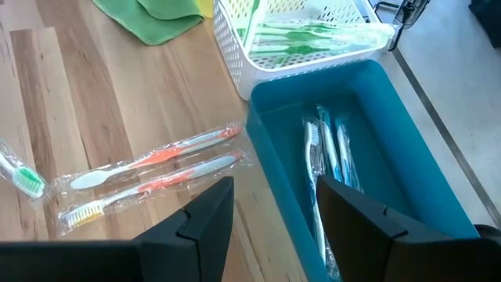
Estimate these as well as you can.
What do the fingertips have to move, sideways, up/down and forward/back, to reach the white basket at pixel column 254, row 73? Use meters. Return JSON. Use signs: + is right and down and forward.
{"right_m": -0.012, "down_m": -0.029, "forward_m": 0.170}
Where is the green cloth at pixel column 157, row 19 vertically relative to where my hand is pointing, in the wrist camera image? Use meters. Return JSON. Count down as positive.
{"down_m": -0.088}
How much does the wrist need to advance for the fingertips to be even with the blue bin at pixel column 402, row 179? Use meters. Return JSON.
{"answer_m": 0.201}
